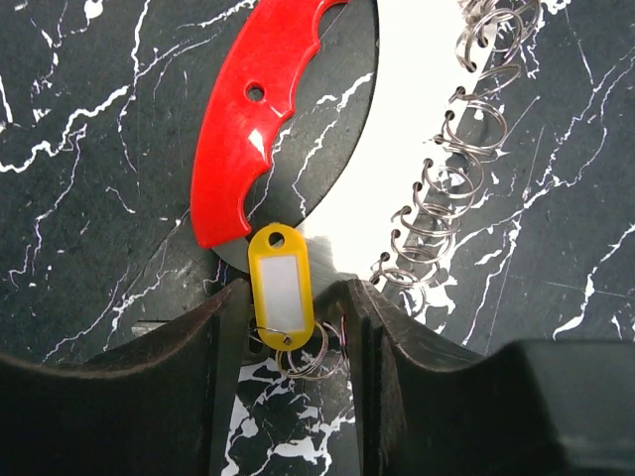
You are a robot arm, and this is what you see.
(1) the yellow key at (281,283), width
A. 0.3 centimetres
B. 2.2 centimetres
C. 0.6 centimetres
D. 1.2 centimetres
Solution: B.
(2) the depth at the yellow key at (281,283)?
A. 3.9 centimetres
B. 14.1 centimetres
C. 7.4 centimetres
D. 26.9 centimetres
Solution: B.
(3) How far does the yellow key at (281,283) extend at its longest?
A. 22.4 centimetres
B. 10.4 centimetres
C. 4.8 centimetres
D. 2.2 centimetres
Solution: C.
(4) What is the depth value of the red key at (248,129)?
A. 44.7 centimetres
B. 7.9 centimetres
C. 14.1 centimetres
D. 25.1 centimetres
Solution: C.
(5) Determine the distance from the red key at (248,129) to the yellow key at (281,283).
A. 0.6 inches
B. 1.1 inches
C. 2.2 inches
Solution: C.
